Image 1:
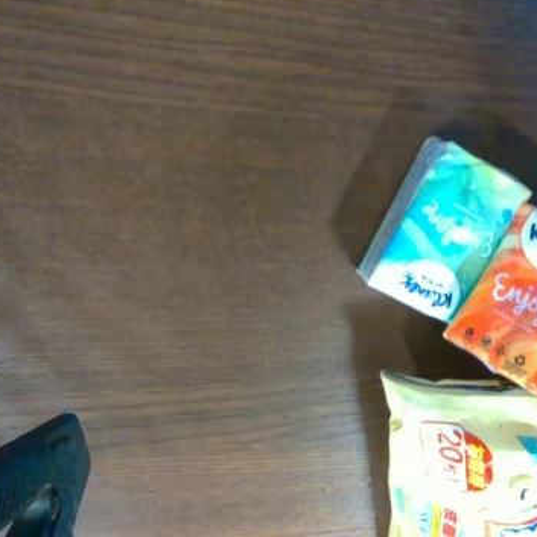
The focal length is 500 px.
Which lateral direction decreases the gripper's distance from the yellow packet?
right
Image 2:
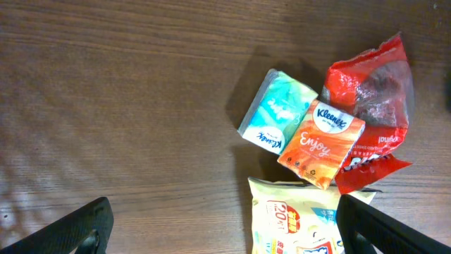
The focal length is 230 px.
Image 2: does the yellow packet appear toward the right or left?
right
